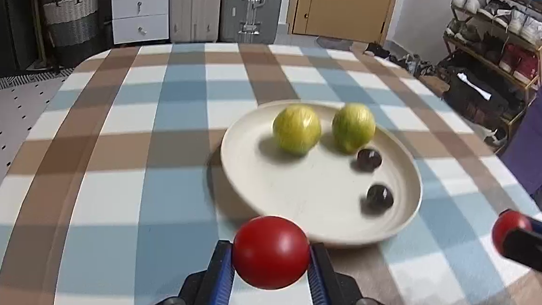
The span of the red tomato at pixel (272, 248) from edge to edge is 0.031 m.
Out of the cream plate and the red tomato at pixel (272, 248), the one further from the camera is the cream plate.
